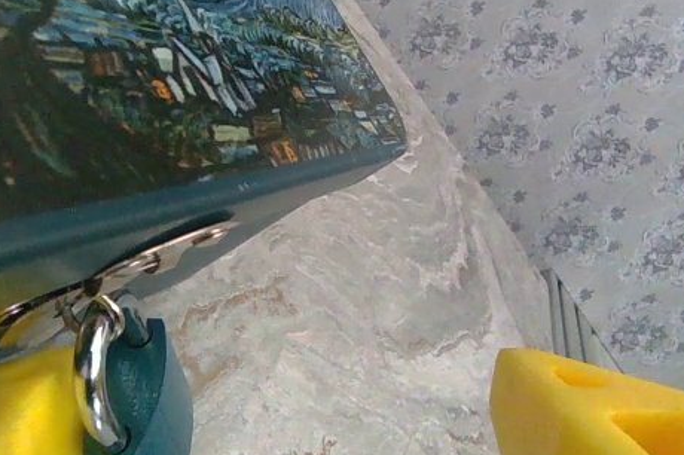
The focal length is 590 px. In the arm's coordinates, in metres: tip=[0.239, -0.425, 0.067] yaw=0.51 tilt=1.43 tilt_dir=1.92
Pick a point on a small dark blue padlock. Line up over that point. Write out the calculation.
Small dark blue padlock: at (133, 417)
Where the gripper would land: (196, 428)
Offset right in the image ≈ -0.017 m
Offset up in the image ≈ -0.009 m
Image right, in the arm's axes = (cos(yaw), sin(yaw)) = (cos(0.51), sin(0.51)) = (0.873, 0.488)
Image up, in the arm's axes = (-sin(yaw), cos(yaw)) = (-0.488, 0.873)
Move = offset right * image right + offset up * image up = -0.017 * (0.873, 0.488) + (-0.009) * (-0.488, 0.873) = (-0.010, -0.016) m
Target = tip + move = (0.239, -0.425) + (-0.010, -0.016) = (0.229, -0.441) m
Length of the move = sqrt((-0.010)^2 + (-0.016)^2) = 0.019 m
Already lined up (within 0.02 m)? 0.019 < 0.02, so yes
